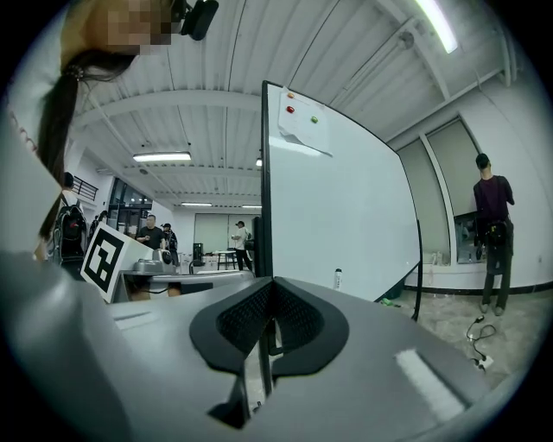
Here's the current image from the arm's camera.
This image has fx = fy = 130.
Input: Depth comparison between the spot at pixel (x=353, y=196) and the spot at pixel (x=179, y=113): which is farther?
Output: spot at pixel (x=179, y=113)
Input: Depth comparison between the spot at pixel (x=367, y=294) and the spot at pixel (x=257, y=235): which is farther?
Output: spot at pixel (x=367, y=294)
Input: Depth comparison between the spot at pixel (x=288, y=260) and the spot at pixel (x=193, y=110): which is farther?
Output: spot at pixel (x=193, y=110)
